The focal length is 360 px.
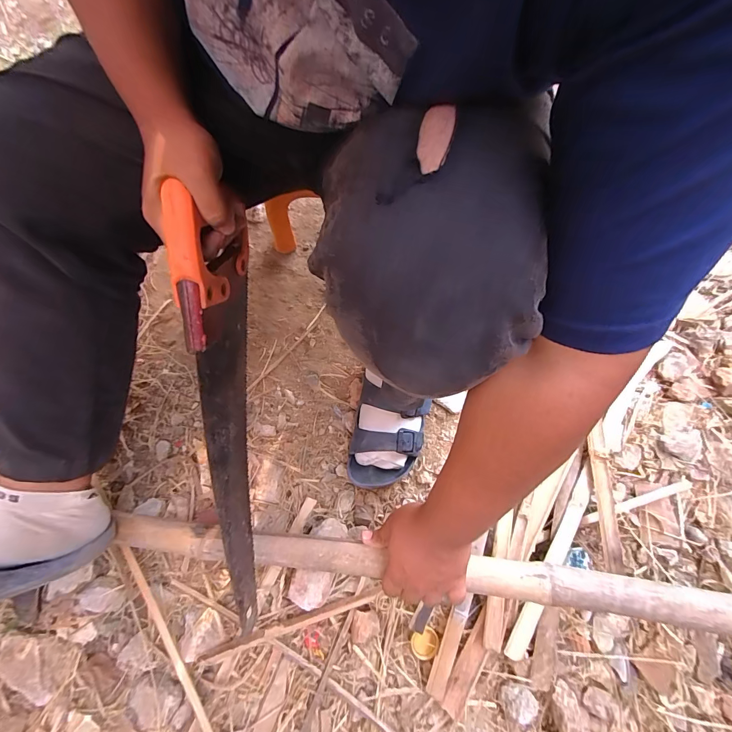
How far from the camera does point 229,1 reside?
0.250m

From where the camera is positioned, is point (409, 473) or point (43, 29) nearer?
point (409, 473)

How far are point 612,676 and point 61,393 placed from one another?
802 mm

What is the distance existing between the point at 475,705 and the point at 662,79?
0.681m

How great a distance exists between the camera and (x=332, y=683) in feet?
1.643

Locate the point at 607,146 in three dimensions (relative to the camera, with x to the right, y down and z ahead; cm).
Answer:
(11.5, -10.4, 16.9)

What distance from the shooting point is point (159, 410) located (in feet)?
2.019

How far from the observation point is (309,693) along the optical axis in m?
0.490

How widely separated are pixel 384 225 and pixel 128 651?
0.684 meters

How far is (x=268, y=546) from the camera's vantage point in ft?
1.513

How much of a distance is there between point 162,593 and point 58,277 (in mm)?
458

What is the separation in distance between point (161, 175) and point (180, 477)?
0.463 m

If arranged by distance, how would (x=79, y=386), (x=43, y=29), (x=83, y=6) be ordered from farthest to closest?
1. (x=43, y=29)
2. (x=79, y=386)
3. (x=83, y=6)

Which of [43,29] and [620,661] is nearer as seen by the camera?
[620,661]

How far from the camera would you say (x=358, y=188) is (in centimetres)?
21.5

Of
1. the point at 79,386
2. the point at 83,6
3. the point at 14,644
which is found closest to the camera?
the point at 83,6

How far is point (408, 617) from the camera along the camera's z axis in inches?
20.46

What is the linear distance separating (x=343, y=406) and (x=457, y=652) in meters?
0.389

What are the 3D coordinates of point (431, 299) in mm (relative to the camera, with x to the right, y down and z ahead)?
(35, -35, 188)

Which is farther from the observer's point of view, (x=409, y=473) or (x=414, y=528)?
(x=409, y=473)

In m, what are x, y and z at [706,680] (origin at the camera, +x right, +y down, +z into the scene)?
(0.475, 0.439, 0.496)

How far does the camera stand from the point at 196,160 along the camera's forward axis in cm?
29.5

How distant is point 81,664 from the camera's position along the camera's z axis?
503mm
